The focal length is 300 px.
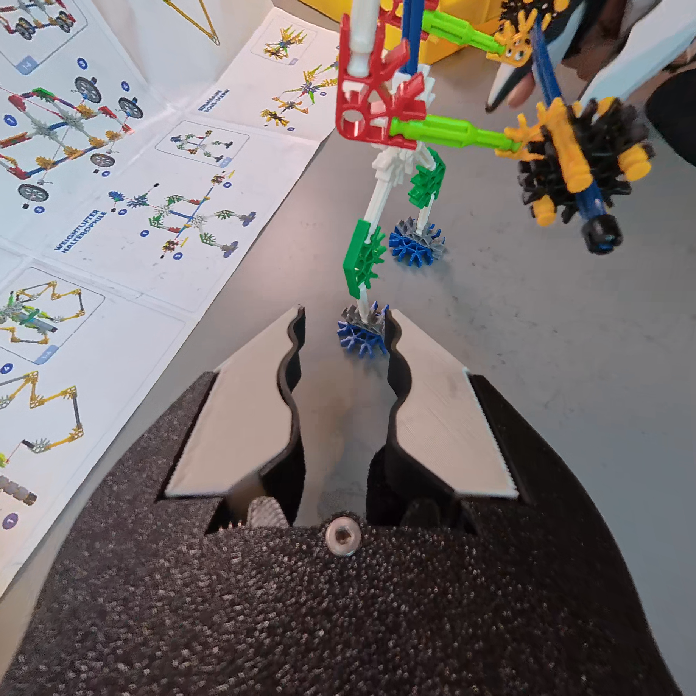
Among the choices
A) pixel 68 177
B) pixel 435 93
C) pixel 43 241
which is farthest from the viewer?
pixel 435 93

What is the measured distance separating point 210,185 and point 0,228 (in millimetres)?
154

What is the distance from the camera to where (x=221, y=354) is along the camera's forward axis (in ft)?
0.612

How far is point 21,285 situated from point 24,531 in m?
0.160

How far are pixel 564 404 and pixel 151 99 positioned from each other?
0.414m

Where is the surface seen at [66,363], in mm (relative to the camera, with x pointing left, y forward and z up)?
(170, 186, -10)

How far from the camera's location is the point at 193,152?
267 millimetres

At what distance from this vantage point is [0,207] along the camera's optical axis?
0.752 feet

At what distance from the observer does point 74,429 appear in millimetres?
170

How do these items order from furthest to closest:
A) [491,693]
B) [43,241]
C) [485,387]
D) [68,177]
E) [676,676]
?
[68,177]
[43,241]
[676,676]
[485,387]
[491,693]

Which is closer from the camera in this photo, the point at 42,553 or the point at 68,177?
the point at 42,553

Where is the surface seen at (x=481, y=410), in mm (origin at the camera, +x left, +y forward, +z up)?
(-36, 82, -17)

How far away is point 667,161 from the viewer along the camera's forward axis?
23.8 cm

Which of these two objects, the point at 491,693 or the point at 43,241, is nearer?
the point at 491,693

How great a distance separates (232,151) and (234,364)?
252 mm

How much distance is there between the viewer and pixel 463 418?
0.080 meters

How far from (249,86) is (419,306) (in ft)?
0.989

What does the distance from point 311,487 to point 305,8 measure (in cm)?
54.1

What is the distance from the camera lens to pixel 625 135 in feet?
0.248

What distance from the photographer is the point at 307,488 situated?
15.4 centimetres

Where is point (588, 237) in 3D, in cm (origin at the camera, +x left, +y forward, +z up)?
(-6.6, 8.2, 3.0)

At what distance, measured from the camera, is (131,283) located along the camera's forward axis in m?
0.211
